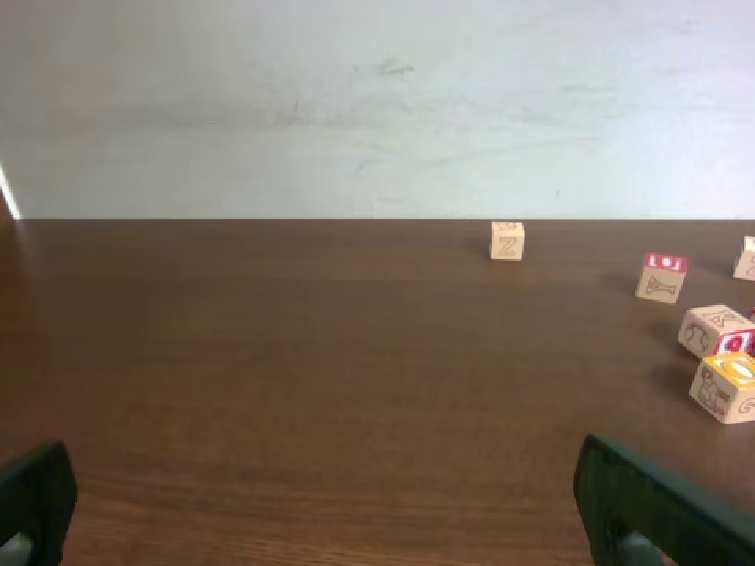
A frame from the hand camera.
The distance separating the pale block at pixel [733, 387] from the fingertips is 0.320 meters.
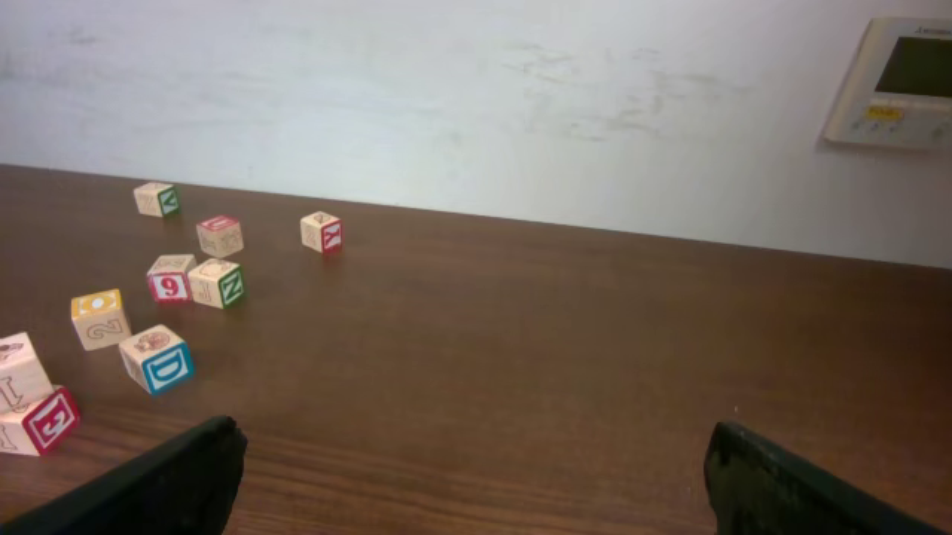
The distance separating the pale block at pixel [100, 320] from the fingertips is 0.377 meters.
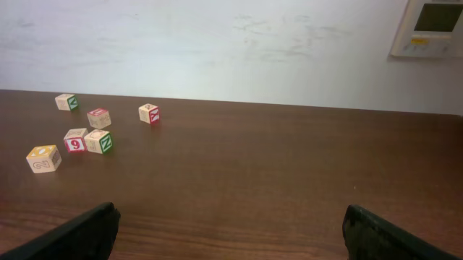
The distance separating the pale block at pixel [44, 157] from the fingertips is 0.378 meters.
